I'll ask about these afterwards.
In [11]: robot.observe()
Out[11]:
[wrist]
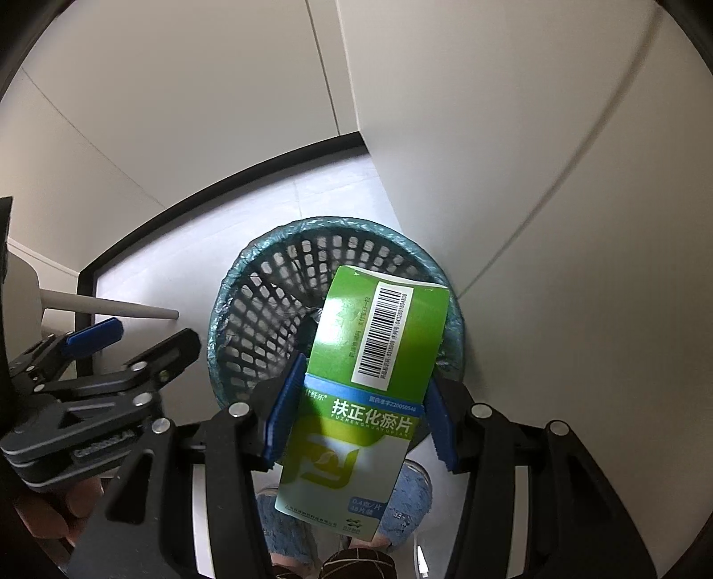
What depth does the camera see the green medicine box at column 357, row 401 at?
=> 9.4 centimeters
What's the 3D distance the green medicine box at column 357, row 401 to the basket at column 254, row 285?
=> 27.0 centimeters
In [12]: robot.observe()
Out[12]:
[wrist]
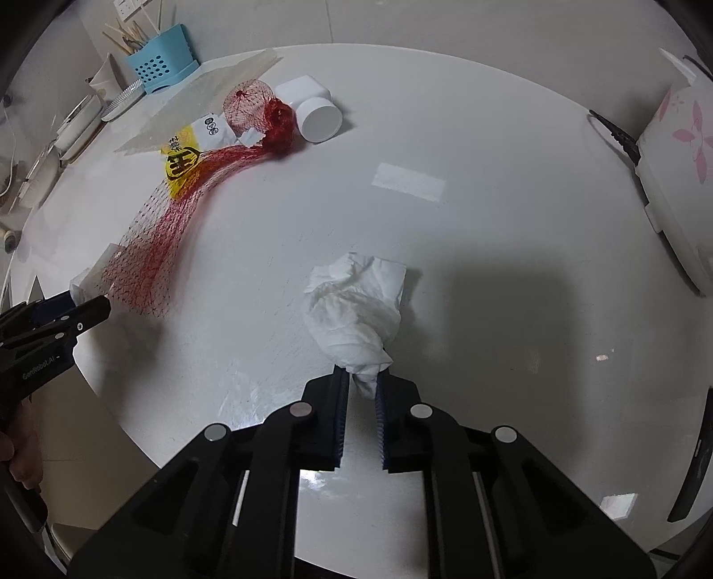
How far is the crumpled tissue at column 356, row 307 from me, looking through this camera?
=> 12.1 centimeters
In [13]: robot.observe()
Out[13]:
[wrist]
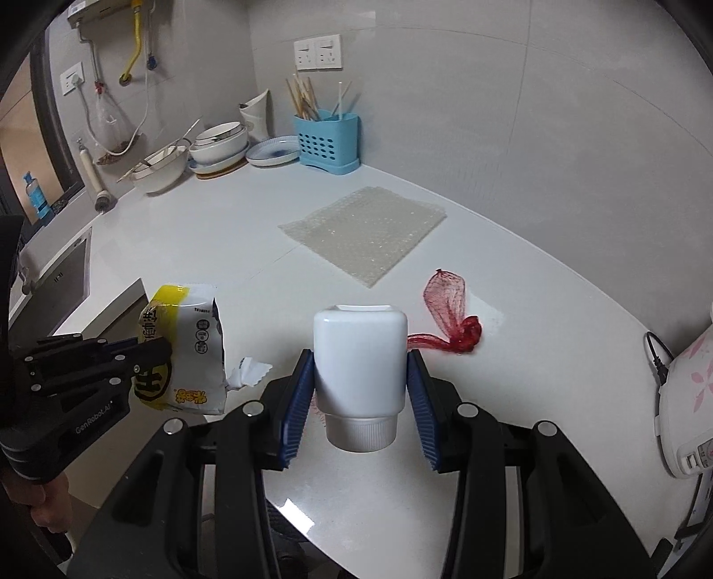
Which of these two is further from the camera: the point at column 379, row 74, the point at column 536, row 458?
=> the point at column 379, row 74
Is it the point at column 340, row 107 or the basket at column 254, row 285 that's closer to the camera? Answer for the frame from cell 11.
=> the basket at column 254, row 285
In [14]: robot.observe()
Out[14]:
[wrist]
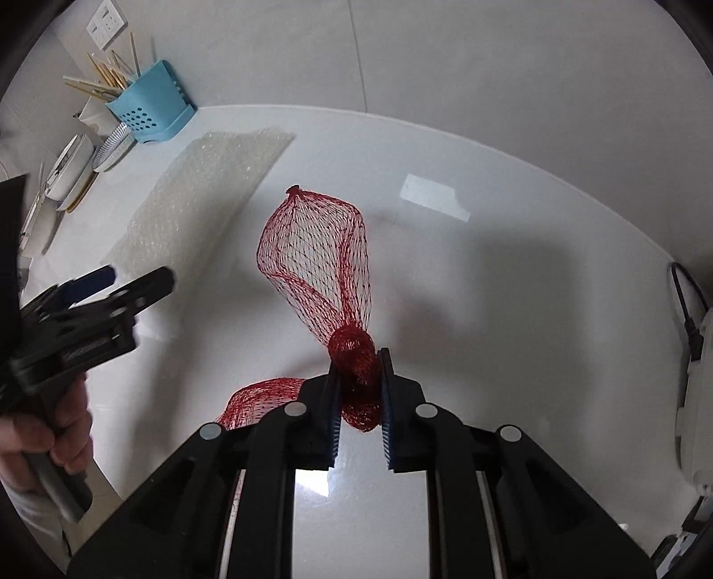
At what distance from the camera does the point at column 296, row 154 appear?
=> 24.8 centimeters
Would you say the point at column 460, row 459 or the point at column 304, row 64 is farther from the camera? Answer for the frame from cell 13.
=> the point at column 304, row 64
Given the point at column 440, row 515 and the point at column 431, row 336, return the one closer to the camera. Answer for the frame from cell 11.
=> the point at column 431, row 336
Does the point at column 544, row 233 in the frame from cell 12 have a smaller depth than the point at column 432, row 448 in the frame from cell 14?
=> no
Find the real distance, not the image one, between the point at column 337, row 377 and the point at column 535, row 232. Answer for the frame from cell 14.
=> 19.7 centimeters
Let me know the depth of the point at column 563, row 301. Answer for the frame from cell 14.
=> 17.4 centimeters
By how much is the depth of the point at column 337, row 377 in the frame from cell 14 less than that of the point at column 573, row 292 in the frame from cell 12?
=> 5.2 centimeters
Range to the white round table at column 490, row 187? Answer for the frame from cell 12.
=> 18.1 centimeters
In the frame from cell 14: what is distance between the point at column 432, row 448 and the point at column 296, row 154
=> 27.2 centimeters
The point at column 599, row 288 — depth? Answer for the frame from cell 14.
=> 17.1 centimeters
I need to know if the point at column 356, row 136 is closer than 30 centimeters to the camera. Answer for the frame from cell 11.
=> no
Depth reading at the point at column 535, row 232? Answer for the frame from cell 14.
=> 19.3 centimeters
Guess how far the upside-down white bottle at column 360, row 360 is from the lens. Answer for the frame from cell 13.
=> 10.7 centimeters
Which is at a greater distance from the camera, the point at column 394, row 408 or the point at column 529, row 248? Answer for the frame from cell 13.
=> the point at column 529, row 248
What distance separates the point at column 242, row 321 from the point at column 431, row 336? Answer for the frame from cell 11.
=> 28.4 centimeters
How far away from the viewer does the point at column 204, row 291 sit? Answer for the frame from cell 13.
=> 16.5 centimeters
